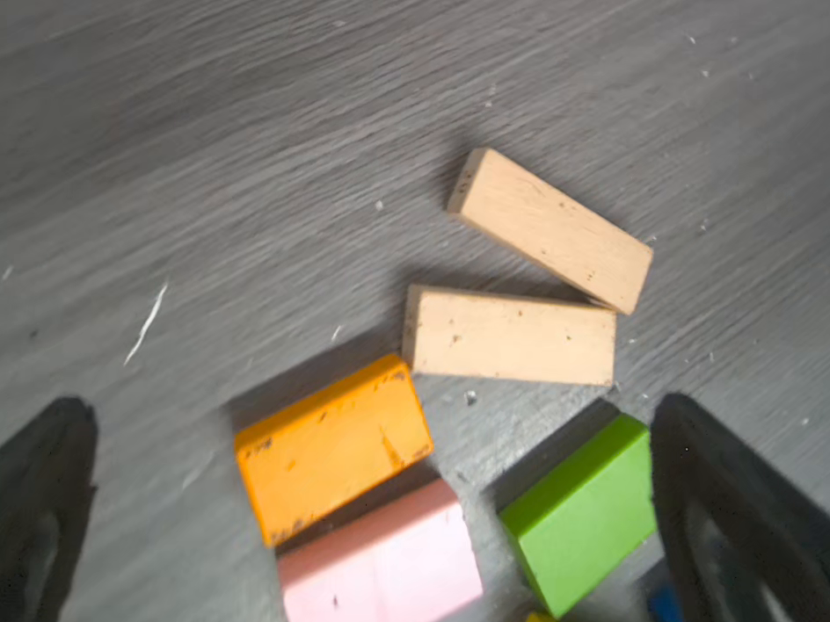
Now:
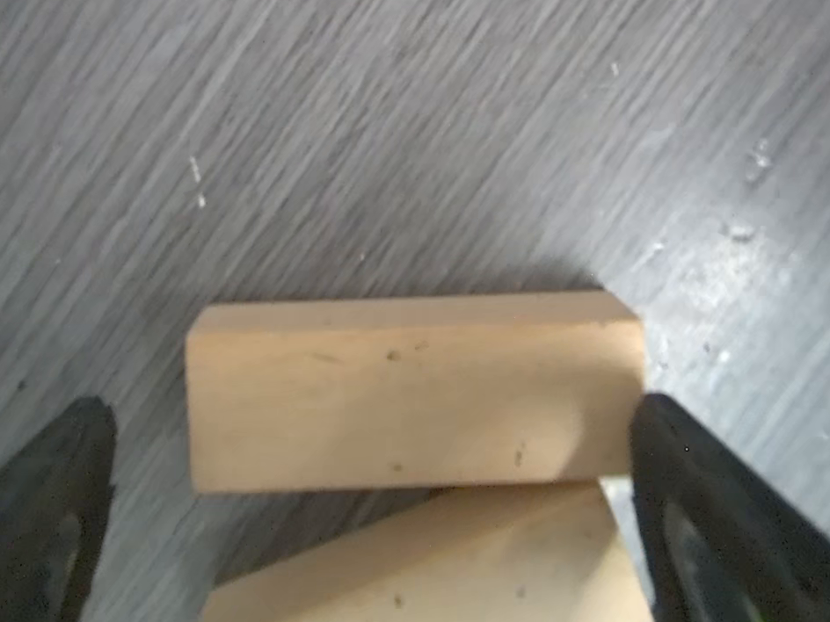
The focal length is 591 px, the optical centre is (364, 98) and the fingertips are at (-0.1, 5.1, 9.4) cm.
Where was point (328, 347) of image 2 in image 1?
[539, 186]
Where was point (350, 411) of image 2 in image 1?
[536, 217]
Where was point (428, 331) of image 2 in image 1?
[575, 204]
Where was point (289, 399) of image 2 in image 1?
[516, 197]
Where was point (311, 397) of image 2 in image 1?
[524, 202]
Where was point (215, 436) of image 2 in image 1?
[481, 195]
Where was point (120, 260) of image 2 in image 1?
[443, 106]
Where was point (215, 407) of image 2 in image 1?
[486, 182]
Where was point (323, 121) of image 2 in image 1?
[551, 103]
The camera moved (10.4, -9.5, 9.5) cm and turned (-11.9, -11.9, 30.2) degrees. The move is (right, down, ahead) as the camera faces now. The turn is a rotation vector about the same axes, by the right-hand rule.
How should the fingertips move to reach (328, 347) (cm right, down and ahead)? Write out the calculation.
In image 1: (539, 186)
Lens distortion: small
Corrected for the turn = (539, 186) rotated by (11.9, 11.9, -30.2) degrees = (670, -74)
Shift in y = -74 - 347 = -421 px
Pixels from centre = -74 - 98 = -172 px
Depth = (focal length × move down - pixels from centre × move ahead) / shift = (591 × (-9.5) - (-172) × 9.5) / (-421) = (-5614.5 - (-1634)) / (-421) = -3980.5 / (-421) = 9.5 cm
Right of the camera ≈ -0.6 cm
Down from the camera ≈ 3.7 cm
Offset = (right, down, depth) - fingertips = (-0.6, 3.7, 9.5) - (-0.1, 5.1, 9.4) = (-0.5, -1.4, 0.1) cm
Between the fingers? maybe
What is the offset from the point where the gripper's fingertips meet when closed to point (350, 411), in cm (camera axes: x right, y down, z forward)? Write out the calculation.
In image 1: (536, 217)
Lens distortion: small
Corrected for the turn = (536, 217) rotated by (11.9, 11.9, -30.2) degrees = (682, -42)
Shift in y = -42 - 411 = -453 px
Pixels from centre = -42 - 98 = -140 px
Depth = (focal length × move down - pixels from centre × move ahead) / shift = (591 × (-9.5) - (-140) × 9.5) / (-453) = (-5614.5 - (-1330)) / (-453) = -4284.5 / (-453) = 9.5 cm
Right of the camera ≈ -0.2 cm
Down from the camera ≈ 4.7 cm
Offset = (right, down, depth) - fingertips = (-0.2, 4.7, 9.5) - (-0.1, 5.1, 9.4) = (-0.1, -0.4, 0.1) cm
Between the fingers? yes
